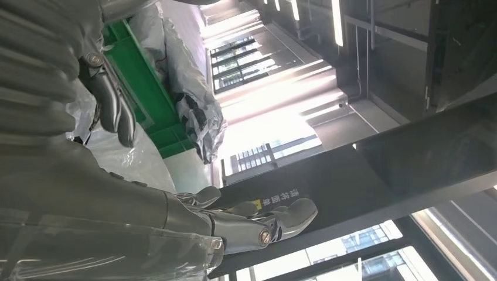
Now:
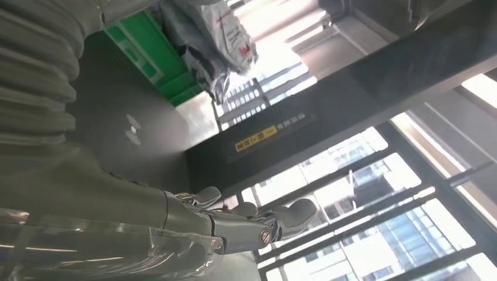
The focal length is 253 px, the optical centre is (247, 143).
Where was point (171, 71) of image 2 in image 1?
[162, 120]
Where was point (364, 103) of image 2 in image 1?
[373, 187]
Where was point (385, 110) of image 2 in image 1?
[399, 200]
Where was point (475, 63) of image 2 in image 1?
out of view
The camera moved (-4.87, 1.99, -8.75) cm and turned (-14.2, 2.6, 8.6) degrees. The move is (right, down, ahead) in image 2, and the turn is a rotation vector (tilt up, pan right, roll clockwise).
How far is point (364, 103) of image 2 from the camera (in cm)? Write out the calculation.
Match in image 1: (373, 187)
Lens distortion: small
With the camera's turn undone = (373, 187) rotated by (14.2, -2.6, -8.6) degrees = (359, 106)
Parallax in x = 359 - 364 = -5 px, too small to triangulate
Depth ≈ 47.6 cm
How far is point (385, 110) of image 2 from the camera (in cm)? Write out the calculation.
Match in image 1: (399, 200)
Lens distortion: small
With the camera's turn undone = (399, 200) rotated by (14.2, -2.6, -8.6) degrees = (384, 114)
Parallax in y = 114 - 110 = 4 px, too small to triangulate
Depth ≈ 45.9 cm
